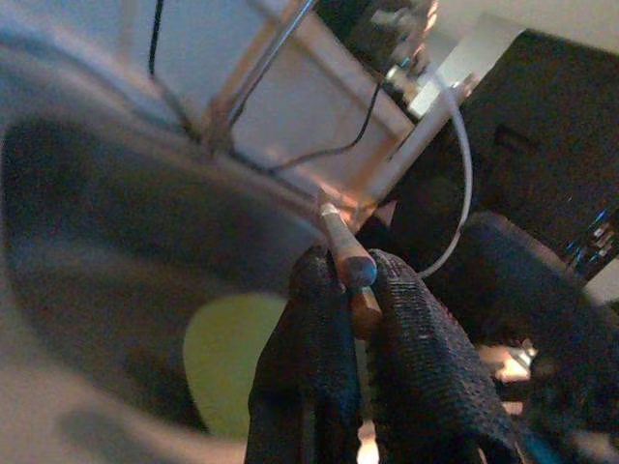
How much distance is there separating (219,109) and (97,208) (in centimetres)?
19.7

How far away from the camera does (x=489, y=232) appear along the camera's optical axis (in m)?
0.157

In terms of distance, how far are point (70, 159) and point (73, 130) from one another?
30 mm

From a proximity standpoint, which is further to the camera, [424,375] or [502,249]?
[502,249]

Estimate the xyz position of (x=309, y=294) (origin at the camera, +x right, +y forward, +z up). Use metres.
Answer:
(0.000, 0.076, -0.012)

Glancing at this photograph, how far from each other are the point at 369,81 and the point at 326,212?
53.5cm

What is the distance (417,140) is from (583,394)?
1.903 ft

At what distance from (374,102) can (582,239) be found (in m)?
0.370

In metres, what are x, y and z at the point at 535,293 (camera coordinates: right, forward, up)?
(0.081, 0.140, -0.022)

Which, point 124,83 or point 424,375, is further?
point 124,83

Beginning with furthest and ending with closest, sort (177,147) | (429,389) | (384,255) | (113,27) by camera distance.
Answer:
(177,147) > (113,27) > (384,255) > (429,389)

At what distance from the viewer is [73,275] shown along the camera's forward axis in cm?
44.0

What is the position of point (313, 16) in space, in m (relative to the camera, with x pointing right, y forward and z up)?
(0.004, 0.488, 0.270)

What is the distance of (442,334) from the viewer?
2.53 inches

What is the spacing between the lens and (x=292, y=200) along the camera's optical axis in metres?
0.651

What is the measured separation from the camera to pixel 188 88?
50.5 centimetres

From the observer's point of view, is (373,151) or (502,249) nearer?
(502,249)

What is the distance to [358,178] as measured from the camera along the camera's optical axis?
30.57 inches

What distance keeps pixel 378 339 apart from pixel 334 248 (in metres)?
0.028

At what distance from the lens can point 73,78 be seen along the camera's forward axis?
431 millimetres

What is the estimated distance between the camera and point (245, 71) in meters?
0.508

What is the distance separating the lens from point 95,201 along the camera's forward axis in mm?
433

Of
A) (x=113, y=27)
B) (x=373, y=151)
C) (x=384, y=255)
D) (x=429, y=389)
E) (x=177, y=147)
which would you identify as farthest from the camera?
(x=373, y=151)
